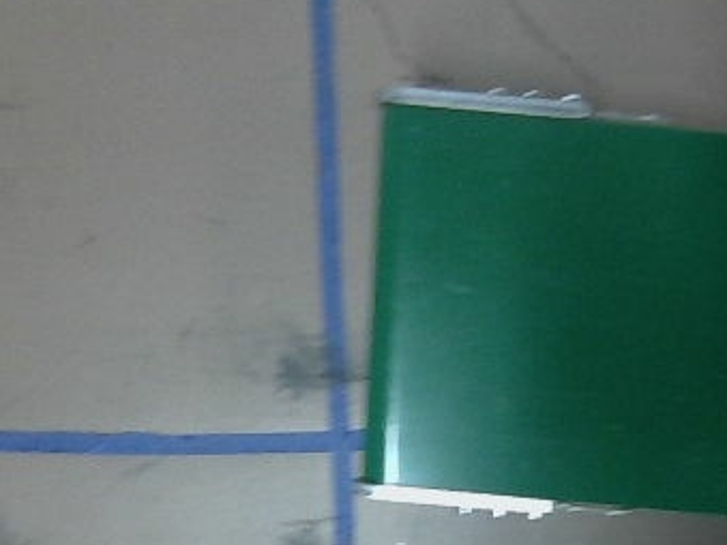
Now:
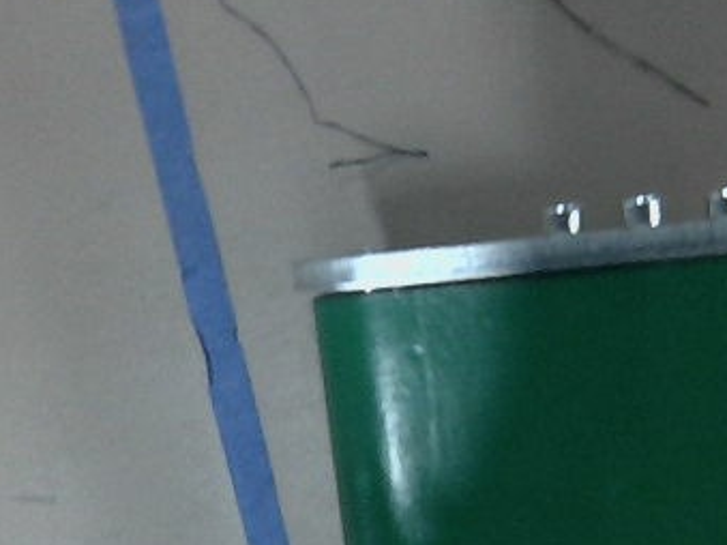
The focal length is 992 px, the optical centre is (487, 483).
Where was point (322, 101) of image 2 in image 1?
[400, 44]
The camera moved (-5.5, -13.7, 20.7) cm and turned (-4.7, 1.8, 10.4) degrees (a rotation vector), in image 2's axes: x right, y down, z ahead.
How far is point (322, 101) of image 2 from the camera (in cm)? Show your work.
In image 1: (400, 44)
Lens distortion: small
Without the rotation = (400, 44) rotated by (4.7, -1.8, -10.4) degrees = (275, -32)
Shift in y = -32 - 101 = -133 px
Pixels from centre = -32 - 483 = -515 px
Depth = (focal length * move down - pixels from centre * move ahead) / shift = (992 * (-13.7) - (-515) * 20.7) / (-133) = (-13590.4 - (-10660.5)) / (-133) = -2929.9 / (-133) = 22.0 cm
